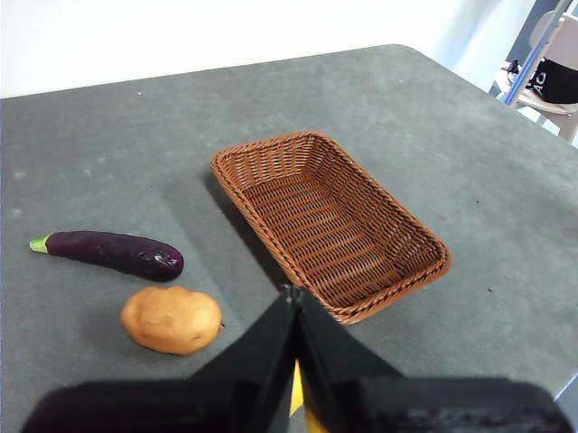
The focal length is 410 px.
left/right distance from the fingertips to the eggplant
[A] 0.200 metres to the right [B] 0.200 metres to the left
B
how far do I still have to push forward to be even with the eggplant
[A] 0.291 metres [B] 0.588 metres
A
